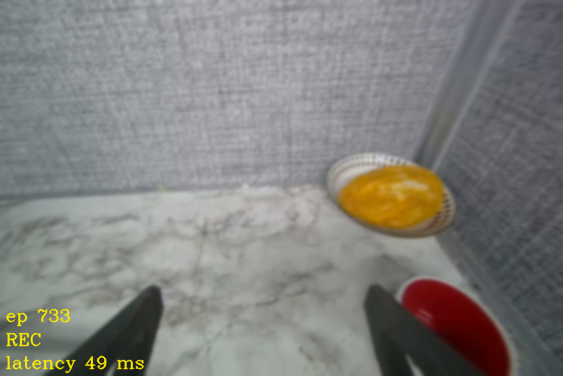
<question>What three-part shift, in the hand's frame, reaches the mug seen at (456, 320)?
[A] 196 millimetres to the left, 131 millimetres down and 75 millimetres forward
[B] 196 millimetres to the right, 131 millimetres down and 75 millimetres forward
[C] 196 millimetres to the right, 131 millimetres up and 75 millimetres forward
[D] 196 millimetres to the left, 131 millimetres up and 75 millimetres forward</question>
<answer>B</answer>
